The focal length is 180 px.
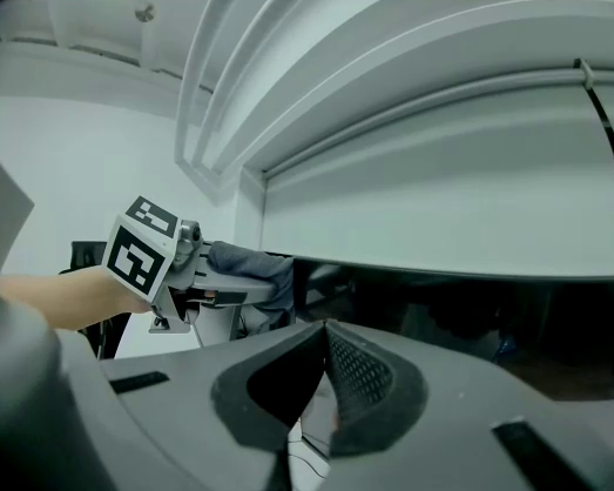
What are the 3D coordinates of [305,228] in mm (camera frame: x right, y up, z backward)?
(-7, 88, -917)

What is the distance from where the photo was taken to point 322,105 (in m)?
0.576

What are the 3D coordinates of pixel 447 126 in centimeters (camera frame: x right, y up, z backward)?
(43.7, 37.5, -38.5)

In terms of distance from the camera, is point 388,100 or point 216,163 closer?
point 388,100

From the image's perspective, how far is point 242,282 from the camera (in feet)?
0.665

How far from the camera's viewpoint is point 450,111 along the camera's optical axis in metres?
0.369

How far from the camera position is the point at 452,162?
1.274 feet

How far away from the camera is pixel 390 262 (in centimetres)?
55.3

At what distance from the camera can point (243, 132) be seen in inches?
41.95

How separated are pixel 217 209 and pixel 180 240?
5.712ft

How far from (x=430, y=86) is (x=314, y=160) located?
2.117 feet

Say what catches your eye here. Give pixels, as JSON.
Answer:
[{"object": "monitor", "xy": [517, 330]}]

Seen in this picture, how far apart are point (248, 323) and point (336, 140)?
0.918 metres

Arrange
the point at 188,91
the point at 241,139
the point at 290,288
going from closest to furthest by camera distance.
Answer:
the point at 290,288, the point at 188,91, the point at 241,139

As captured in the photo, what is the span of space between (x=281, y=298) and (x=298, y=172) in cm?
92.1

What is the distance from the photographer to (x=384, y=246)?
1.876 feet

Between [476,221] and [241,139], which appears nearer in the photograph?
[476,221]

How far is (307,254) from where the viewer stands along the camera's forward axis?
0.897 meters
